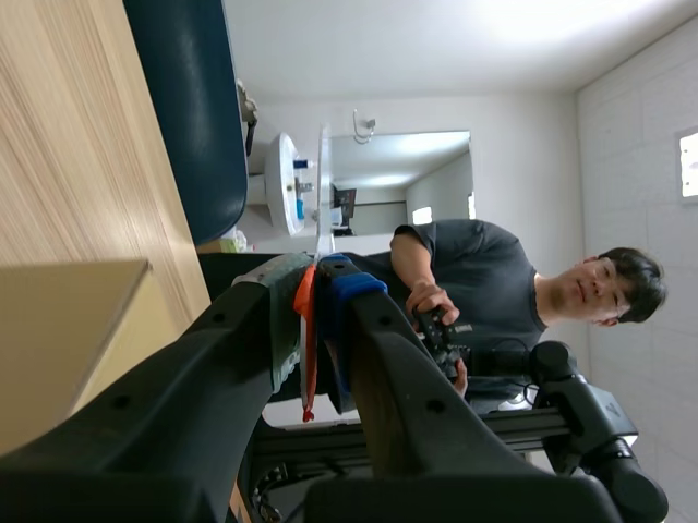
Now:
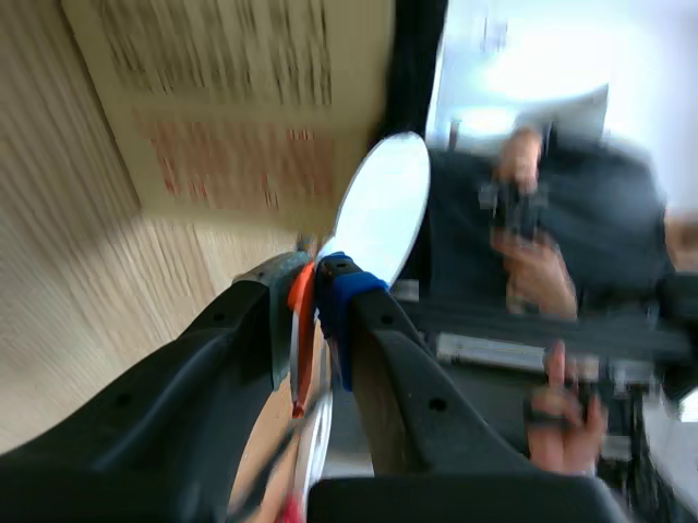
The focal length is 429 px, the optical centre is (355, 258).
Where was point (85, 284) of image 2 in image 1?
out of view
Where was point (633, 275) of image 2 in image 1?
[511, 351]
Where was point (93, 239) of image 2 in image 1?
out of view
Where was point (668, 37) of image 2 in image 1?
[504, 106]
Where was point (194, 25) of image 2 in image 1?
out of view
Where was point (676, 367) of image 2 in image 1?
[558, 440]
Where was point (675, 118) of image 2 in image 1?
[527, 169]
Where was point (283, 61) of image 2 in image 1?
out of view
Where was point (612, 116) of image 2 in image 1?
[478, 175]
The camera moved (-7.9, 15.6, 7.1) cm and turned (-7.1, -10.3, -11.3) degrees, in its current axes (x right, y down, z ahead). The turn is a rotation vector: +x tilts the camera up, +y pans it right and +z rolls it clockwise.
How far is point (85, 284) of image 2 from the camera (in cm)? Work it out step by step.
Same point in image 1: out of view, so can't triangulate
Depth ~ 15.5 cm
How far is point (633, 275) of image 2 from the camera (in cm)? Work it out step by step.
Same point in image 1: (511, 351)
Lens distortion: small
With the camera's turn undone = (511, 351) rotated by (7.1, 10.3, 11.3) degrees = (582, 340)
Parallax in y = 340 - 275 = 65 px
Pixels from centre = 340 - 258 = 82 px
Depth = (focal length * move down - pixels from centre * move ahead) / parallax = (429 * 15.6 - 82 * 7.1) / 65 = (6692.4 - 582.2) / 65 = 6110.2 / 65 = 94.0 cm
